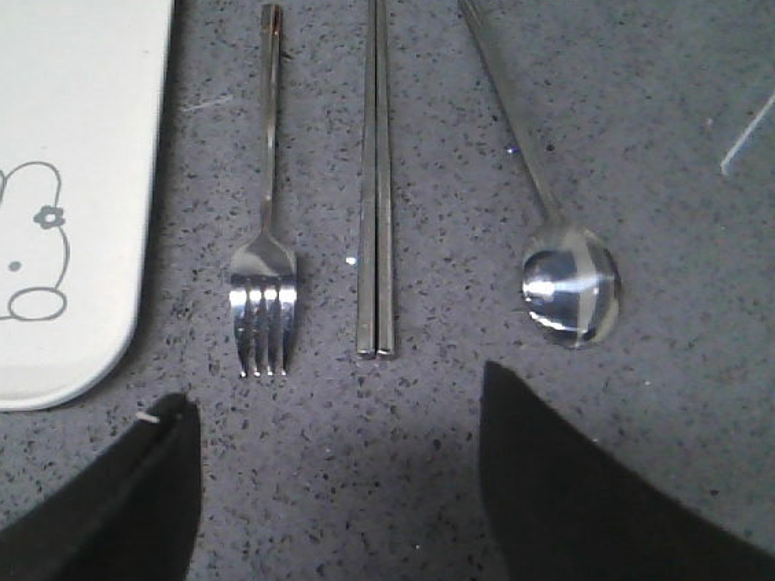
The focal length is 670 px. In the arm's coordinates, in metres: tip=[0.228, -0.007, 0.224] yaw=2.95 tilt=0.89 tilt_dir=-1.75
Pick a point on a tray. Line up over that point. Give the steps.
Tray: pixel (21, 144)
Going straight down, the gripper lands at: (355, 537)
Error right in the picture ≈ -0.135 m
Error up in the picture ≈ 0.153 m
Picture right, in the arm's axes = (cos(yaw), sin(yaw)) = (cos(2.95), sin(2.95)) = (-0.982, 0.190)
Picture up, in the arm's axes = (-sin(yaw), cos(yaw)) = (-0.190, -0.982)
Move = error right × picture right + error up × picture up = -0.135 × (-0.982, 0.190) + 0.153 × (-0.190, -0.982) = (0.103, -0.176) m
New position = tip + move = (0.228, -0.007) + (0.103, -0.176) = (0.331, -0.183) m
Length of the move = √(0.103² + (-0.176)²) = 0.204 m
Lined up to begin with (within 0.02 m)? 0.204 ≥ 0.02, so no
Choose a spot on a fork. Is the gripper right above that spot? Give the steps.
Fork: pixel (265, 213)
Going straight down, the gripper lands at: (355, 537)
Error right in the picture ≈ -0.031 m
Error up in the picture ≈ 0.116 m
Picture right, in the arm's axes = (cos(yaw), sin(yaw)) = (cos(2.95), sin(2.95)) = (-0.982, 0.190)
Picture up, in the arm's axes = (-sin(yaw), cos(yaw)) = (-0.190, -0.982)
Move = error right × picture right + error up × picture up = -0.031 × (-0.982, 0.190) + 0.116 × (-0.190, -0.982) = (0.008, -0.120) m
New position = tip + move = (0.228, -0.007) + (0.008, -0.120) = (0.236, -0.127) m
Length of the move = √(0.008² + (-0.120)²) = 0.120 m
Lined up (within 0.02 m)? 0.120 ≥ 0.02, so no
